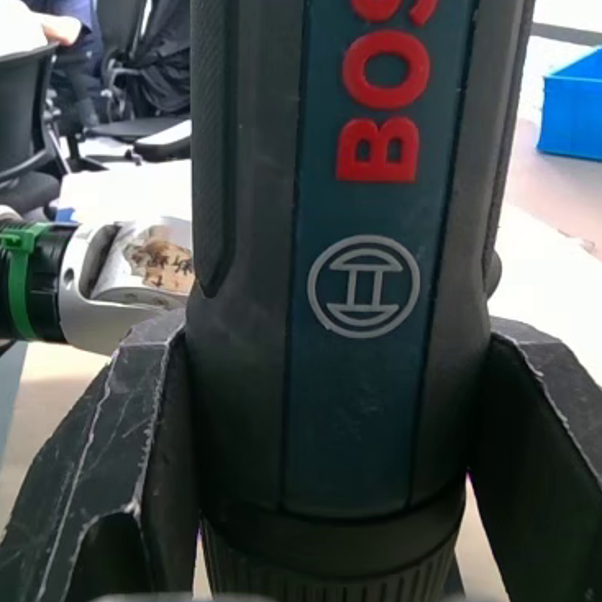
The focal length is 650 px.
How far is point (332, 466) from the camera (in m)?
0.074
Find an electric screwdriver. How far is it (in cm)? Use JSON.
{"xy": [360, 9], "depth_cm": 5.8}
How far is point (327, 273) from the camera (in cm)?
6.5
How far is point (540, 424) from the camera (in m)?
0.066
